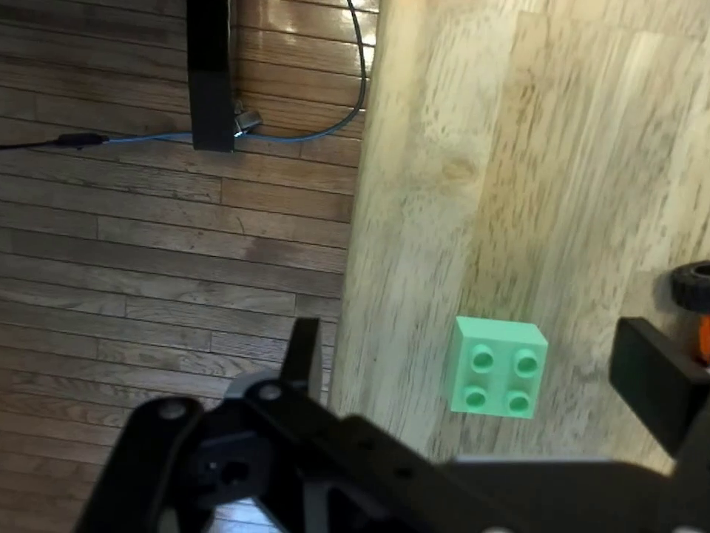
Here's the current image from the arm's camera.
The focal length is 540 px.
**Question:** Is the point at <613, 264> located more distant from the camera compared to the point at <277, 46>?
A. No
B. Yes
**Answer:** A

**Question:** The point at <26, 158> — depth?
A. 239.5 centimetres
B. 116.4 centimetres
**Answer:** B

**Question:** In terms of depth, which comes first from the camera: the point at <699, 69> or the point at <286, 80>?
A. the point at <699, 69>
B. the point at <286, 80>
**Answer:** A

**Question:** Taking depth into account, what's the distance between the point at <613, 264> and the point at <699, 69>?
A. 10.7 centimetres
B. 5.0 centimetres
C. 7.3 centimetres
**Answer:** C

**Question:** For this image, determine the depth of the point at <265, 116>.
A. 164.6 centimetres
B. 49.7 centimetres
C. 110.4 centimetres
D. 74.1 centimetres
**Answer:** C

